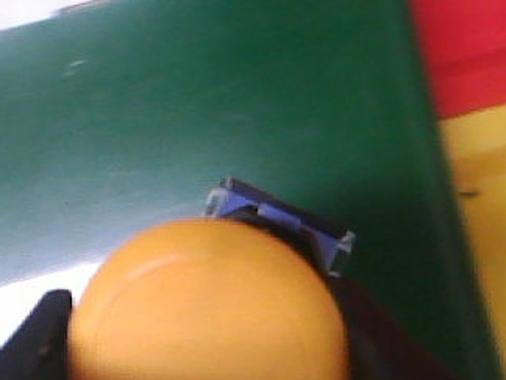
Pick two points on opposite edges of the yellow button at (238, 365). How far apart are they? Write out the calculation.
Physical size ≈ 3.3 cm
Endpoints: (71, 365), (347, 365)
Apparent size = 347 − 71 = 276 px
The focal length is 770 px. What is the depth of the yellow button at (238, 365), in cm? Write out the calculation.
Depth = focal length × physical size / apparent size = 770 × 3.3 / 276 = 9.2 cm
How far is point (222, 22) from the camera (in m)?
0.238
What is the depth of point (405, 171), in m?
0.227
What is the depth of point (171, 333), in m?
0.092
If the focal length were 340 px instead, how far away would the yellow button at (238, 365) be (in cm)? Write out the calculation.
Depth = focal length × physical size / apparent size = 340 × 3.3 / 276 = 4.1 cm
